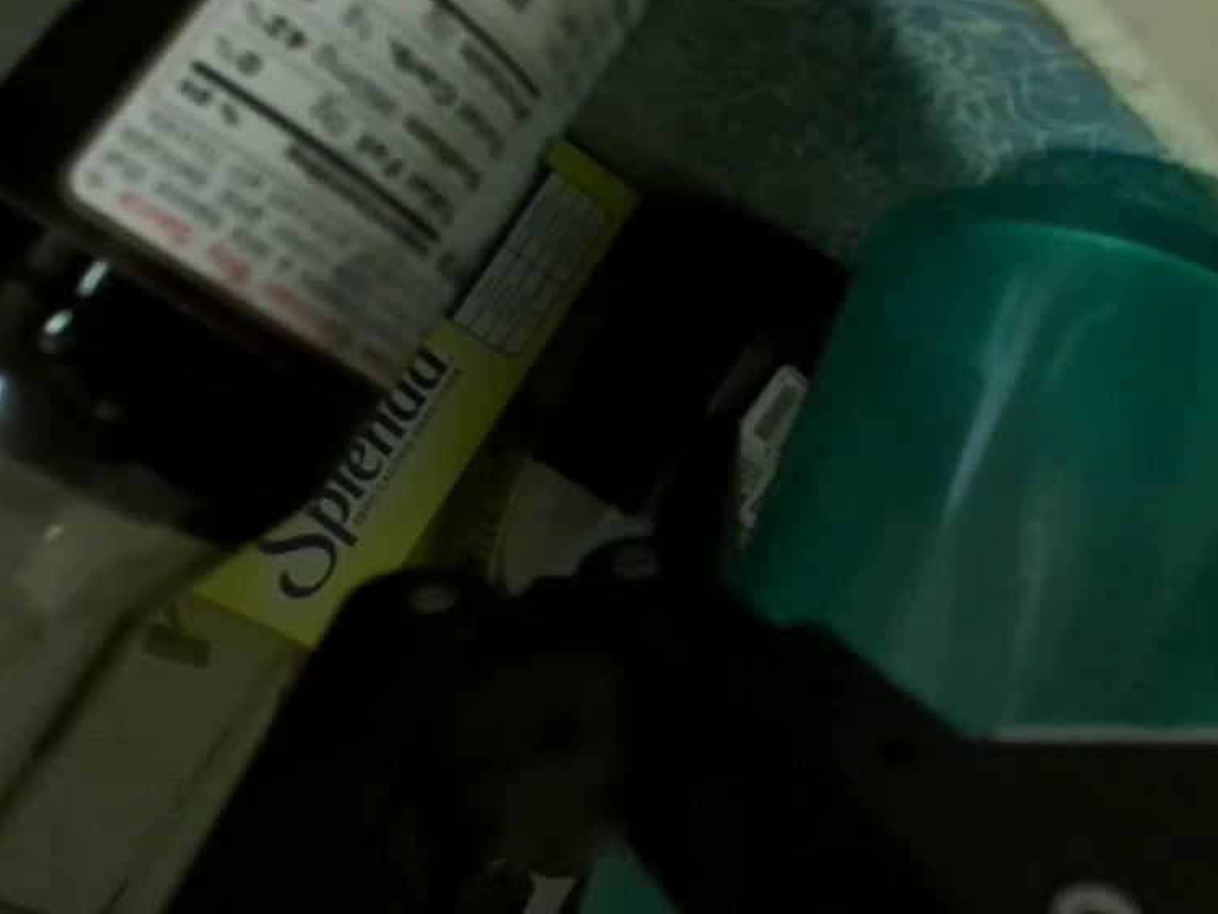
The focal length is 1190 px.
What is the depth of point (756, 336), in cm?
30.0
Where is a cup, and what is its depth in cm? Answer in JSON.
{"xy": [1039, 476], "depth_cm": 13.5}
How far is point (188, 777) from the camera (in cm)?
32.3
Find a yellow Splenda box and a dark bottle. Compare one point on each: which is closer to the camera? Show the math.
Yellow Splenda box: at (391, 476), depth ≈ 32.4 cm
Dark bottle: at (391, 49), depth ≈ 10.6 cm
Compare the depths: 10.6 < 32.4
Answer: dark bottle
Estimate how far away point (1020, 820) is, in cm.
7.6
